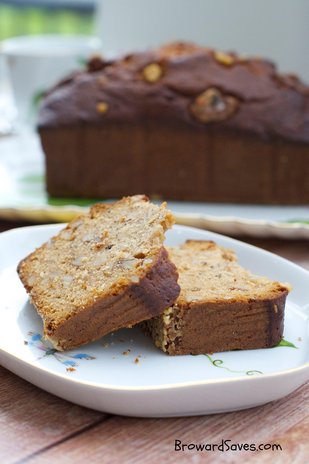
### Need the closer of the nut embedded in crust at x=213, y=106 and the sliced bread slice at x=102, y=272 to the camera.
A: the sliced bread slice
B: the nut embedded in crust
A

### If I drew a straight line from the sliced bread slice at x=102, y=272 to the surface at x=165, y=345, how long would it be?
A: 21 cm
B: 10 cm
C: 4 cm
C

### What is the depth value of the surface at x=66, y=137?
A: 32 cm
B: 60 cm
B

### depth from camera for the surface at x=18, y=340
A: 22 cm
B: 32 cm
B

### Figure out whether the surface at x=165, y=345 or the surface at x=234, y=194 is nearer the camera.
A: the surface at x=234, y=194
B: the surface at x=165, y=345
B

